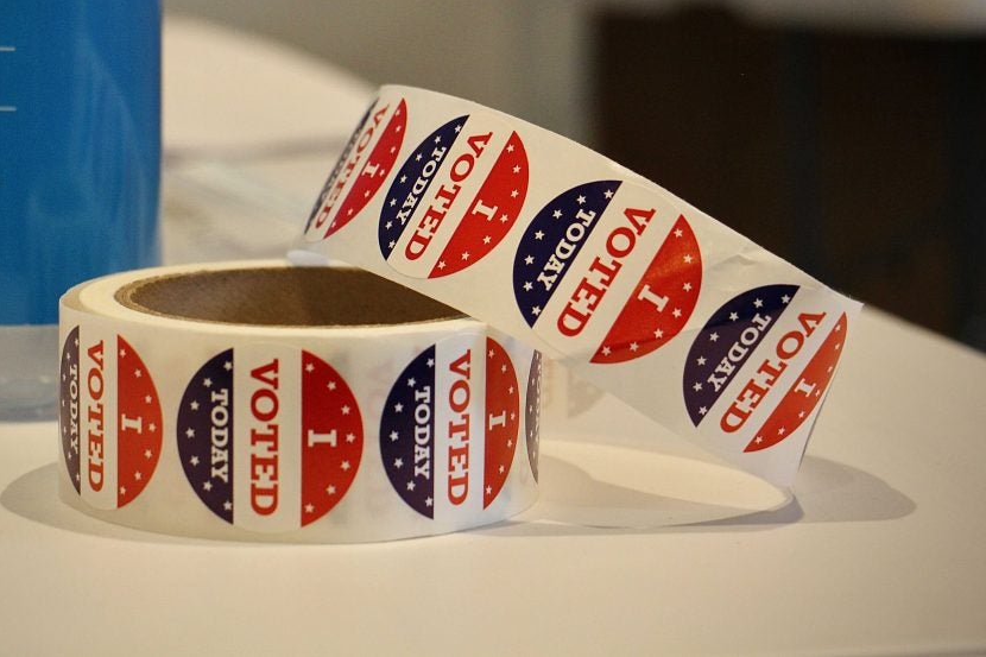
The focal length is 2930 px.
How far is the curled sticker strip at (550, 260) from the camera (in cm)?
57.9
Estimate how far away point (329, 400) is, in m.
0.567
